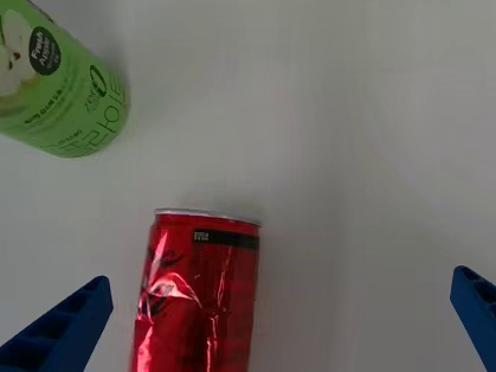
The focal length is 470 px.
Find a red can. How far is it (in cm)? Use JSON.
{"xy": [194, 319], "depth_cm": 19.2}
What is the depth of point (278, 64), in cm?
27.2
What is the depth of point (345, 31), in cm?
27.0
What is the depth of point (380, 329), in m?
0.22
